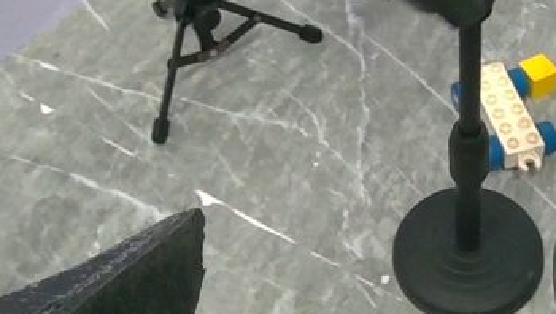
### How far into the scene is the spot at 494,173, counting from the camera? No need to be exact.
53 centimetres

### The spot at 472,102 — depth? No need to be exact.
34 centimetres

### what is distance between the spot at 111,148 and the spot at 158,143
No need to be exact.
4 centimetres

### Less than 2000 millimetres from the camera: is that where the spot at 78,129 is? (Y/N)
Y

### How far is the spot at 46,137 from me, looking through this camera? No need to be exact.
65 centimetres

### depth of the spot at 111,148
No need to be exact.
63 centimetres

